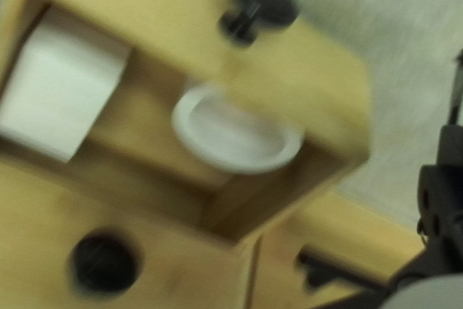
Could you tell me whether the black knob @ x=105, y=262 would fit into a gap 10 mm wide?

No.

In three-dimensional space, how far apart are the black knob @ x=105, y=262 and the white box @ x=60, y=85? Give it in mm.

Approx. 83 mm.

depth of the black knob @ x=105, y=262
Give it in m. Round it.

Approx. 0.23 m.

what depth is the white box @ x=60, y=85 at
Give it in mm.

Approx. 239 mm.

